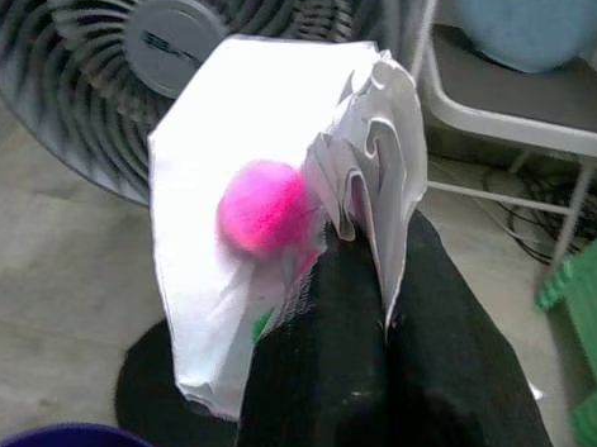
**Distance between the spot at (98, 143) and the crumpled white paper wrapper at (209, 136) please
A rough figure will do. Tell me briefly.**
Roughly 27 centimetres in a straight line.

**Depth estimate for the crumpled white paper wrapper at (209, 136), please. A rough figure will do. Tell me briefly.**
Roughly 12 centimetres.

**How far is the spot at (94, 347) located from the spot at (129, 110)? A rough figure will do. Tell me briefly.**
Best guess: 65 centimetres.

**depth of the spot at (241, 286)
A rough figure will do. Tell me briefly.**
11 centimetres or so.

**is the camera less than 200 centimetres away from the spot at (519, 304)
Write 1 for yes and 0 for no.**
1

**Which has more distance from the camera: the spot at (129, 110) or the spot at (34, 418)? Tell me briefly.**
The farther one is the spot at (34, 418).

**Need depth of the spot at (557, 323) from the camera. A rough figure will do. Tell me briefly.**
About 102 centimetres.

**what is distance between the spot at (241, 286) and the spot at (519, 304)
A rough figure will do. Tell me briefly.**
Somewhere around 104 centimetres.

